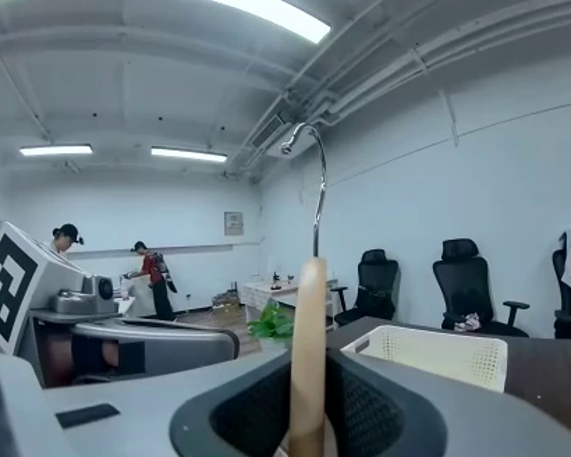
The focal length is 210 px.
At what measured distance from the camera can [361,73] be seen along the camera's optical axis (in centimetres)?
222.1

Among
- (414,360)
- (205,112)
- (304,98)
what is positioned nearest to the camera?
(414,360)

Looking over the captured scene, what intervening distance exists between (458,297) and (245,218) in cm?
466.7

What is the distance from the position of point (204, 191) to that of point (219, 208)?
0.513 metres

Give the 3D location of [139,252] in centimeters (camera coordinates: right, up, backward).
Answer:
(-295.1, -43.8, -390.7)

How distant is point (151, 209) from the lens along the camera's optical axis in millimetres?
4142

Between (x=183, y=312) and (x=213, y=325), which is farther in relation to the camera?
(x=183, y=312)

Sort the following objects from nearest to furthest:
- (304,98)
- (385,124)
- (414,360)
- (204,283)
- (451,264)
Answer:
1. (414,360)
2. (451,264)
3. (385,124)
4. (304,98)
5. (204,283)

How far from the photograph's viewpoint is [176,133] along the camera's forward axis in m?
3.541

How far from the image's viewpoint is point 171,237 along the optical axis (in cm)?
432.4

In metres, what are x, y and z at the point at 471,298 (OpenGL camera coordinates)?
(1.513, -0.561, -1.264)

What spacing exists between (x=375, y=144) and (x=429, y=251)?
4.896 ft

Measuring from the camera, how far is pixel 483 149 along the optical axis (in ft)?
4.407

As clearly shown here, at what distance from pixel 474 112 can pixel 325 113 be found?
5.772 feet

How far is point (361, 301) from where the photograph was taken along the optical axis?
220.9 cm

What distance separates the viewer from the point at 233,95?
286.3cm

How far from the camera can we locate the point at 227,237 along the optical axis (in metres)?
4.963

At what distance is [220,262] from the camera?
15.857 ft

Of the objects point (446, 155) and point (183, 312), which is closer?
point (446, 155)

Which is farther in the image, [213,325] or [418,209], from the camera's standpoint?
[213,325]

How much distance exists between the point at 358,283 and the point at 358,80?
2.548 meters

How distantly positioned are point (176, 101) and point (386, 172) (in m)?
3.128

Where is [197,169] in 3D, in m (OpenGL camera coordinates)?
(-1.951, 1.304, -4.517)
